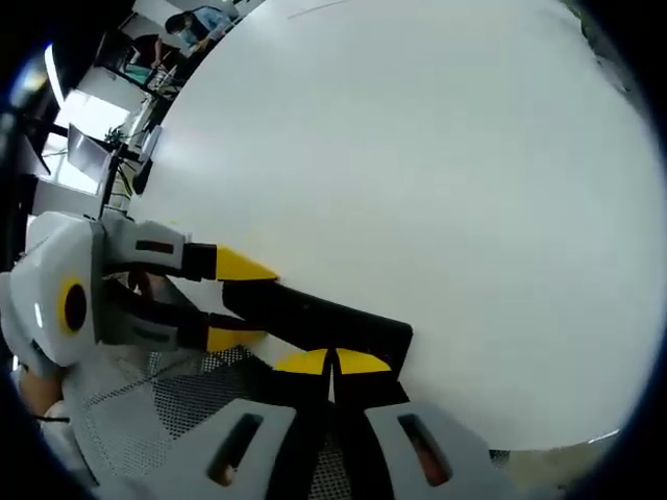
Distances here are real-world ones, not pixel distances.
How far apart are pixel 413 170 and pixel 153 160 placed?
2.032ft

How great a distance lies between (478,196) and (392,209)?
60mm

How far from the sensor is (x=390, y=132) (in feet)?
0.48

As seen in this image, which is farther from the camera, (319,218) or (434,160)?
(319,218)

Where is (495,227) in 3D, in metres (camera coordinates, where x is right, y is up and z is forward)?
(0.102, 0.014, 0.109)

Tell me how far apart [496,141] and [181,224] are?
1.184 feet

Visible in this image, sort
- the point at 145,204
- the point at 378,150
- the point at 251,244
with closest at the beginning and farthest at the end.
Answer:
the point at 378,150, the point at 251,244, the point at 145,204

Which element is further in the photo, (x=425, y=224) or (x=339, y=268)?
(x=339, y=268)

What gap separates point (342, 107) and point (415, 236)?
0.433 ft

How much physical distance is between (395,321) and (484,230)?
0.08m

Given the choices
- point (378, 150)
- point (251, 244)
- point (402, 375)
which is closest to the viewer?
point (402, 375)

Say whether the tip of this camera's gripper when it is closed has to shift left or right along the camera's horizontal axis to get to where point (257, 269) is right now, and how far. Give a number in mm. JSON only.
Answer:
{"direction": "left", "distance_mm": 63}

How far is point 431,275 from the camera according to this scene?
0.407 ft

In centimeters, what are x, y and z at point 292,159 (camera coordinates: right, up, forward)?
(-3.5, 8.0, 18.1)

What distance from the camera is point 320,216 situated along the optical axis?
0.16 meters

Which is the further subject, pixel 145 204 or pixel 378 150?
pixel 145 204

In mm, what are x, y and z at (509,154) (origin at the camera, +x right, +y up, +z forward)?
(124, 68, 106)

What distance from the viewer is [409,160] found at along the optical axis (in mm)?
138

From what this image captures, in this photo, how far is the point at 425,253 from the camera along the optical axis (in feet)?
0.42

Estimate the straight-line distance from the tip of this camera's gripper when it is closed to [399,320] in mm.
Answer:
33

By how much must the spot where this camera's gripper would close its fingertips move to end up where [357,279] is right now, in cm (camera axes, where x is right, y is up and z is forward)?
(0.6, 3.6, 1.6)

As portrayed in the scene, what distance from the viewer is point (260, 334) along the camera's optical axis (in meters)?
0.16

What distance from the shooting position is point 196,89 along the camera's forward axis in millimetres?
371

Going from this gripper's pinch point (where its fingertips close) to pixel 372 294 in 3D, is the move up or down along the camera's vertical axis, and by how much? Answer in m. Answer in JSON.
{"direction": "up", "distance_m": 0.027}

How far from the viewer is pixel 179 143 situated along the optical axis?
0.32 meters

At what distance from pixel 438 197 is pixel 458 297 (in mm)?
64

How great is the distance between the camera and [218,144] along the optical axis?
244 millimetres
